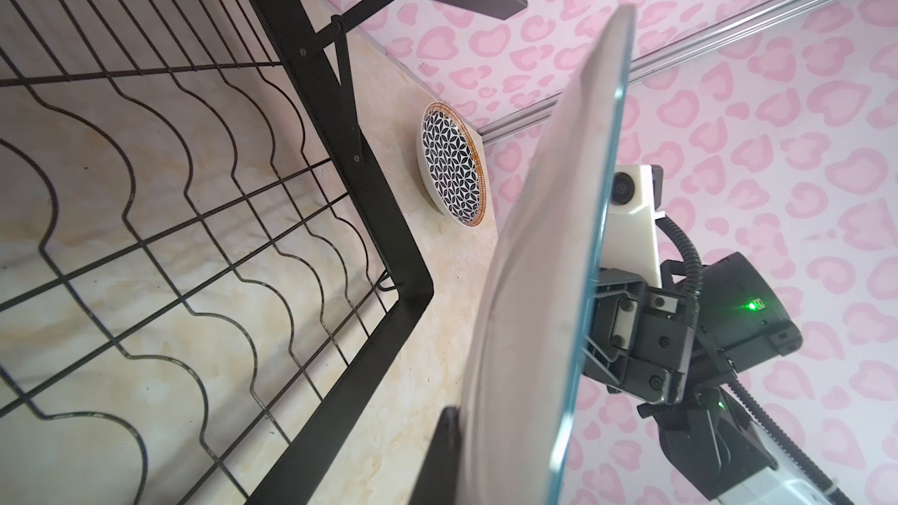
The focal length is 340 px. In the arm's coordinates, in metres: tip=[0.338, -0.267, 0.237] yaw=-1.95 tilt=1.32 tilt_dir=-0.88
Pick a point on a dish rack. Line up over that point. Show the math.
Dish rack: pixel (217, 287)
Where the gripper would land: (125, 439)
Offset right in the image ≈ 0.011 m
Offset up in the image ≈ 0.086 m
Image right, in the arm's axes = (cos(yaw), sin(yaw)) = (cos(-1.95), sin(-1.95)) = (-0.370, -0.929)
Image up, in the arm's axes = (-sin(yaw), cos(yaw)) = (0.929, -0.370)
Move = offset right * image right + offset up * image up = 0.011 * (-0.370, -0.929) + 0.086 * (0.929, -0.370) = (0.076, -0.042) m
Target = tip + move = (0.338, -0.267) + (0.076, -0.042) = (0.414, -0.309) m
Length of the move = sqrt(0.076^2 + (-0.042)^2) = 0.087 m
Lined up before the move (within 0.02 m)? 0.087 >= 0.02, so no
